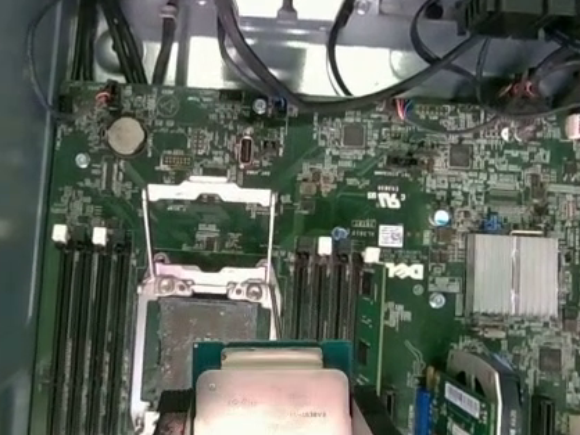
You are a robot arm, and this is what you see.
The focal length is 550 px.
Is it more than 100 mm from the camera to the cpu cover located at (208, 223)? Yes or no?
Yes.
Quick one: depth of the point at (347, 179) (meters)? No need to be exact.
Around 0.30 m.
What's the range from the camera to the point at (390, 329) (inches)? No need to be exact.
12 in from the camera.
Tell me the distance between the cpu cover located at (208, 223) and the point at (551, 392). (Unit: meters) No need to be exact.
Around 0.20 m, point to point.
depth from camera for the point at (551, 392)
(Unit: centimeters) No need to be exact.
Roughly 31 cm from the viewpoint.
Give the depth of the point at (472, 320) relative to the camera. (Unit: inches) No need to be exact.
Roughly 12 in.
